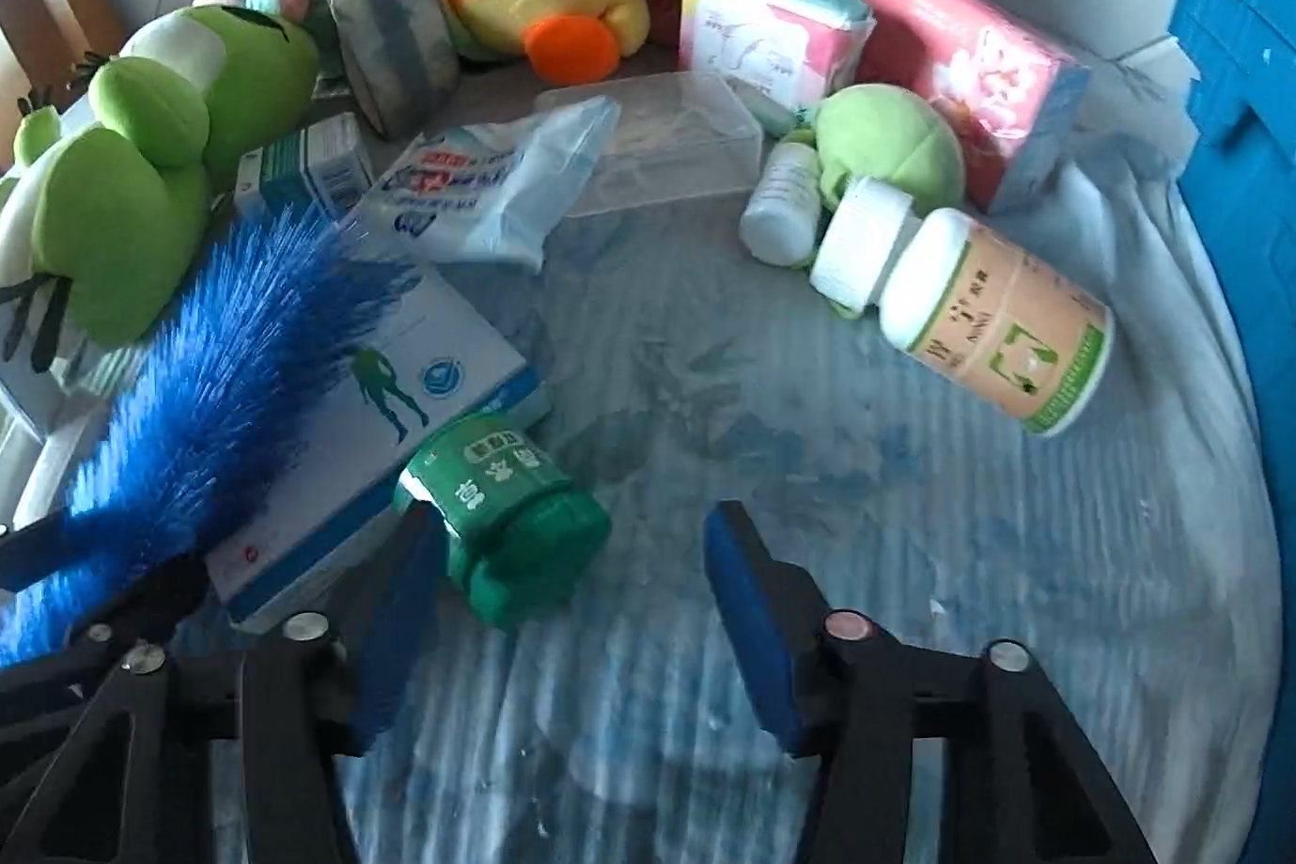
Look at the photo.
**Let's figure out how wide the small green bottle at pixel (526, 531) is. A rough figure will do. Tell me briefly.**
3 cm

**The white pill bottle at pixel (964, 302) is how far from the camera? A rough figure will do. Tell me briefly.**
About 14 cm from the camera.

**quick check: the small green bottle at pixel (526, 531) or the plastic bag at pixel (474, 192) closer to cam? Tell me briefly.**
It looks like the small green bottle is nearer.

**Looking at this picture, how long is the small green bottle at pixel (526, 531)? A rough figure will do. Tell me briefly.**
Estimated 5 cm.

**How far is it from the plastic bag at pixel (474, 192) over to the small green bottle at pixel (526, 531)? A rough figure will do. Tell me briefly.**
~11 cm

